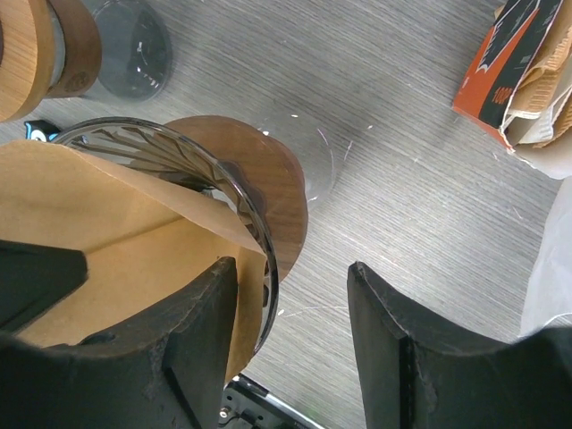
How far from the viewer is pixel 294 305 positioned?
374 mm

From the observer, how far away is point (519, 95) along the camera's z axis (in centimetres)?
15.7

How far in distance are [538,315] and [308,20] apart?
24.9 centimetres

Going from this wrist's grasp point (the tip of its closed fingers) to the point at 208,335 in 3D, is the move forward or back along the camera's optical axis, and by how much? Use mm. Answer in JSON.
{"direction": "back", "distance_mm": 49}

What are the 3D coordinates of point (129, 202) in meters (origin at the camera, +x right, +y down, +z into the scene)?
(-0.061, -0.005, 0.153)

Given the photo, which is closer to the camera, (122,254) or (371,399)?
(371,399)

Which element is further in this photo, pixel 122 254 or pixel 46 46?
pixel 46 46

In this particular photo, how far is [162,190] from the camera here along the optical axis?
0.422 feet

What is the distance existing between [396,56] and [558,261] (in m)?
0.19

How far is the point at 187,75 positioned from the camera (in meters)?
0.33

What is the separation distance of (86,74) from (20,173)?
158mm

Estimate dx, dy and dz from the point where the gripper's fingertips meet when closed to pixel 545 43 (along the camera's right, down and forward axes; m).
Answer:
(0.101, -0.088, 0.000)

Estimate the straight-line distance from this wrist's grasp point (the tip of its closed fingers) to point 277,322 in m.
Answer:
0.25

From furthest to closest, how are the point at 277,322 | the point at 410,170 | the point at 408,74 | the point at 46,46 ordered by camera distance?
the point at 277,322 > the point at 410,170 > the point at 408,74 > the point at 46,46

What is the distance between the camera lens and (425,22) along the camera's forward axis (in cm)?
26.9

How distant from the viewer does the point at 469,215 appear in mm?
302

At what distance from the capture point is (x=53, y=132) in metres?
0.37

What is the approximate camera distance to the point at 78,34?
24.3 centimetres

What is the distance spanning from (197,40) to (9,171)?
229 millimetres

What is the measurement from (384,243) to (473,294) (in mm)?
86

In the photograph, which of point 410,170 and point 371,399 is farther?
point 410,170

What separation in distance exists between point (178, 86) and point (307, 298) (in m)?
0.22

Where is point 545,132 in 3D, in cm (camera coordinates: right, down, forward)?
(10.4, -3.3, 15.0)

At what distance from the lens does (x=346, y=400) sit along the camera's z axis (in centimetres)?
39.3

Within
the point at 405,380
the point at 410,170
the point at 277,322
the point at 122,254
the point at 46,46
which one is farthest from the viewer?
the point at 277,322

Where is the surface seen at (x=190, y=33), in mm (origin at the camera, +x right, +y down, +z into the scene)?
(-77, -148, 318)

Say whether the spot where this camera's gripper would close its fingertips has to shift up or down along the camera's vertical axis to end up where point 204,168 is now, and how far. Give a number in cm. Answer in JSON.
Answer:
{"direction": "up", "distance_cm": 3.6}
